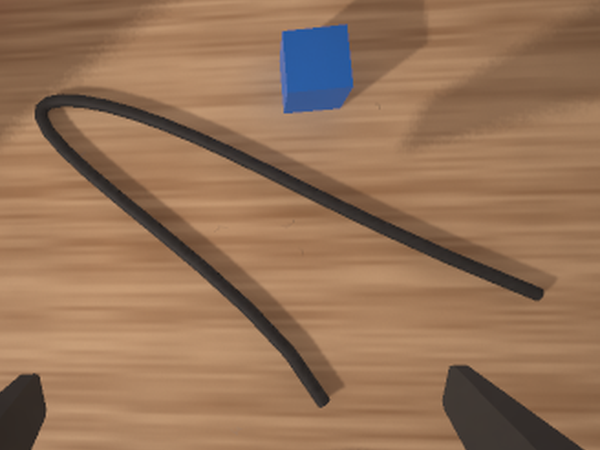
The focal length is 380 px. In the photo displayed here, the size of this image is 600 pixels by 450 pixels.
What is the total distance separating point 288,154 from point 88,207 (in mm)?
99

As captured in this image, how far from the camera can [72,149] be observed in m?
0.164

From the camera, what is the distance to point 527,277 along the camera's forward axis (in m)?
0.188

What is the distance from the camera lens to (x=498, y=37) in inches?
7.50

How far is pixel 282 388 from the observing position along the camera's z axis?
175mm

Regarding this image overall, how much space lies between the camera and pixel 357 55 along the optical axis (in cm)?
18.4

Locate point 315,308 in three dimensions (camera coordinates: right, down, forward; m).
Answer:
(0.006, 0.037, 0.178)

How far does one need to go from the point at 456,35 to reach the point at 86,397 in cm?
23.9

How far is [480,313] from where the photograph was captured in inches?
7.29

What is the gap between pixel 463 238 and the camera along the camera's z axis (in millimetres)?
186

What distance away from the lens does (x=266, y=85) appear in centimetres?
17.9

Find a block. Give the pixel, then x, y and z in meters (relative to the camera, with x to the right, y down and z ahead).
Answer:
(315,68), at (0.006, -0.063, 0.155)

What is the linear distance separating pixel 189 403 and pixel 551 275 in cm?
16.8

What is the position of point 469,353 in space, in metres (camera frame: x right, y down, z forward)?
(0.070, 0.055, 0.184)
